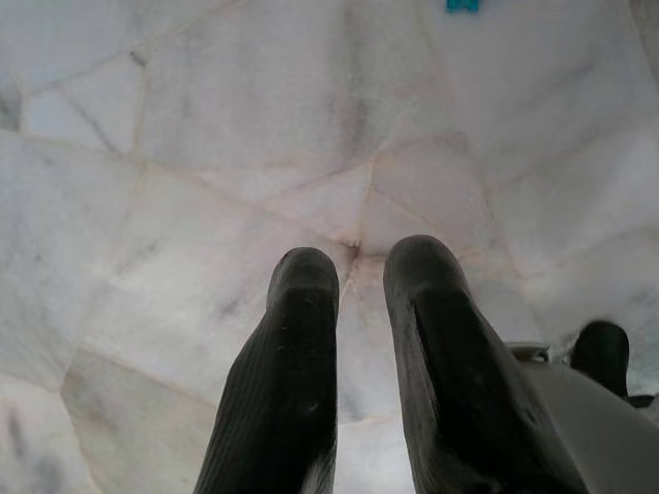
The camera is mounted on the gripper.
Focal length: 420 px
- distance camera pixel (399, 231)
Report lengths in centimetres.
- around 64.7 centimeters
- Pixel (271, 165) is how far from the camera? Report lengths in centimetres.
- around 66.2 centimeters
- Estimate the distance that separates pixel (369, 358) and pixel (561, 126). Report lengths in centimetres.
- around 46.3 centimeters
